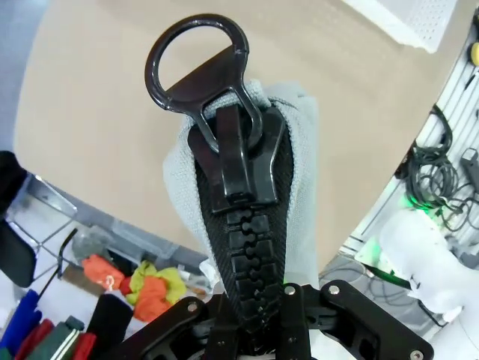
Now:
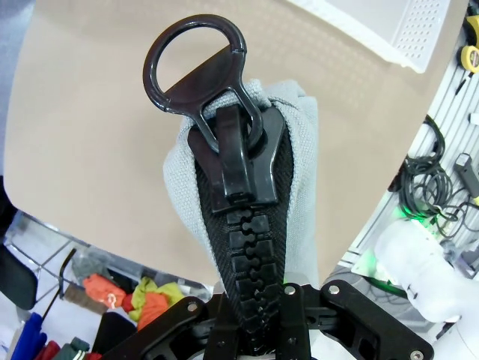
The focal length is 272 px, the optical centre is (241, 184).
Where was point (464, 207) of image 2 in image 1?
[469, 202]
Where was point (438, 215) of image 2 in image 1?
[443, 207]
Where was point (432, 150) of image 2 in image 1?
[440, 142]
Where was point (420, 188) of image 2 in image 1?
[427, 179]
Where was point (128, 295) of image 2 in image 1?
[127, 277]
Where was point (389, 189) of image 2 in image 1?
[396, 175]
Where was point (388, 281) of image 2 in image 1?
[392, 271]
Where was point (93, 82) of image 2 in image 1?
[115, 43]
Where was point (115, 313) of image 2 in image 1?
[112, 296]
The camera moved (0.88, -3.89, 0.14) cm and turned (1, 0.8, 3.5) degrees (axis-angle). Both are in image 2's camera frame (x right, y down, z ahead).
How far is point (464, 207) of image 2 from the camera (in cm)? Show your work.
Same point in image 1: (469, 202)
Lens distortion: too large to triangulate
Depth by eye ≈ 56.0 cm
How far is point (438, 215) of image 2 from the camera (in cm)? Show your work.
Same point in image 1: (443, 207)
Lens distortion: too large to triangulate
Depth by eye ≈ 52.1 cm
